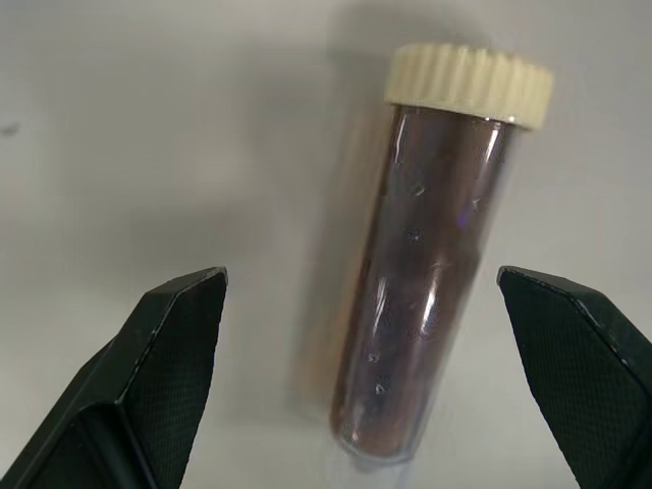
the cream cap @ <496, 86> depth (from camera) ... 3 in.
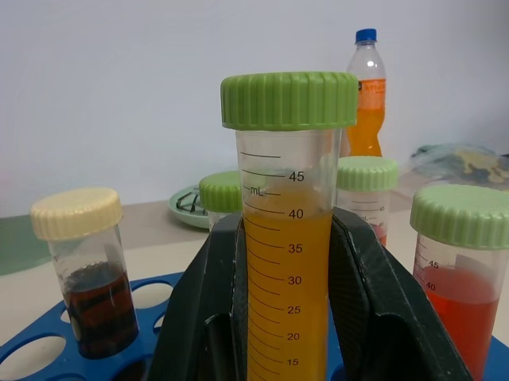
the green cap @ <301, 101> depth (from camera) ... 3 in.
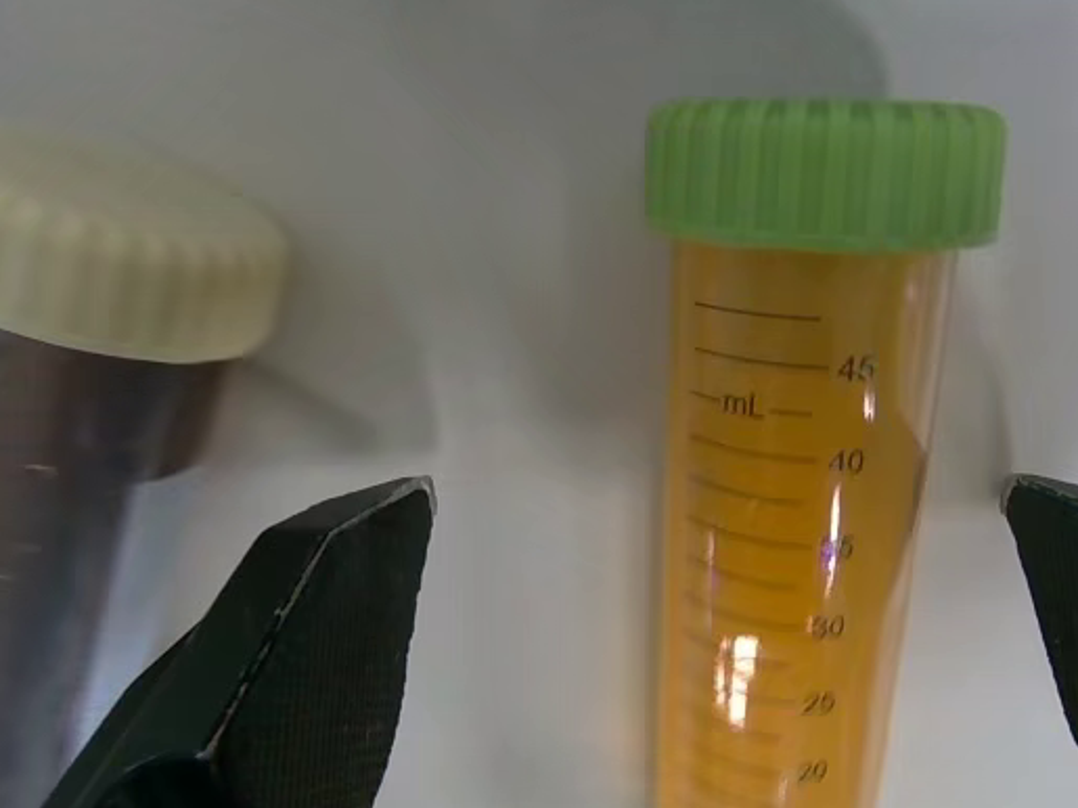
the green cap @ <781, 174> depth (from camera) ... 3 in.
